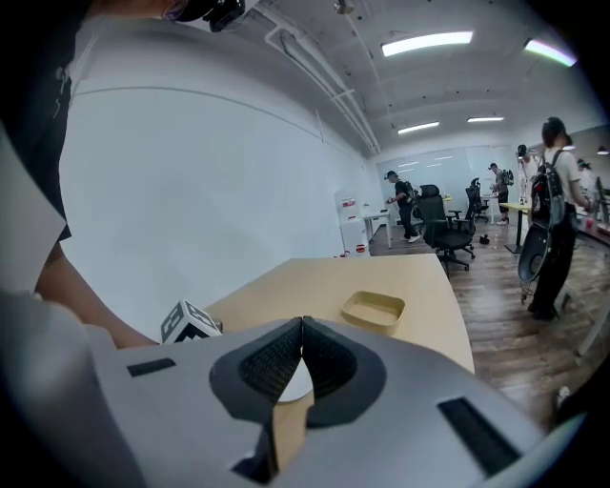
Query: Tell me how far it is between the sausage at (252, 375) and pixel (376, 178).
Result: Not visible.
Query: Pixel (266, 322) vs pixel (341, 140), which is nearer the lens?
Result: Pixel (266, 322).
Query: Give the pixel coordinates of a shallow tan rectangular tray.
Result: (373, 310)
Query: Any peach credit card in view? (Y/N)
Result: N.
